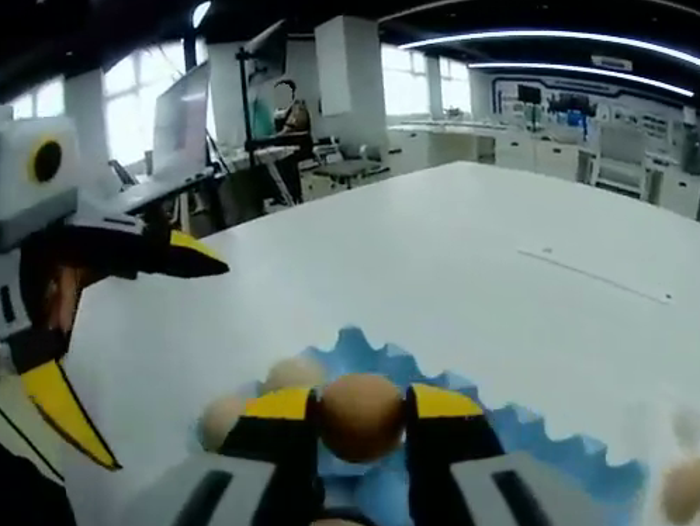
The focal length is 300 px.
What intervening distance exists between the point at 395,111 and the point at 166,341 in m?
5.681

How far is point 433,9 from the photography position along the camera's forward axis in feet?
10.041

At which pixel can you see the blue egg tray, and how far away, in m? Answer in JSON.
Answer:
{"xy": [555, 459], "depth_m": 0.108}

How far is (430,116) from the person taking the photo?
5358 millimetres

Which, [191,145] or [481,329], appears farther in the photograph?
[191,145]

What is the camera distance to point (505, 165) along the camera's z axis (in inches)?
88.77

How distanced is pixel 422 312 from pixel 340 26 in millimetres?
4466

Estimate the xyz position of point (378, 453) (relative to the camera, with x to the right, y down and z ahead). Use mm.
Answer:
(10, 74, 96)

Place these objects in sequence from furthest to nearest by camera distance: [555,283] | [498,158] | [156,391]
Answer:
[498,158], [555,283], [156,391]

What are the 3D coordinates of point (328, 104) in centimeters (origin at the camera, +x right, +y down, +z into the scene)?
(-34.9, -237.3, 398.0)

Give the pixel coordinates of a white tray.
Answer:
(675, 435)

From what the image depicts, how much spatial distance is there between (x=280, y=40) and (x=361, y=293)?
1601mm

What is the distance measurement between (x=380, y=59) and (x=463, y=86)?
8.504ft

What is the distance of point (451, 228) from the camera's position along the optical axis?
458 millimetres

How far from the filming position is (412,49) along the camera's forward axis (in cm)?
470.9

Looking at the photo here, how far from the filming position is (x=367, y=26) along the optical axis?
338.0 centimetres

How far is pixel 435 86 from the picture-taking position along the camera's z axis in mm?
5069

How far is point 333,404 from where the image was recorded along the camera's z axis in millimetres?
105

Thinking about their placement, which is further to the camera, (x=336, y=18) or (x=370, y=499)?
(x=336, y=18)
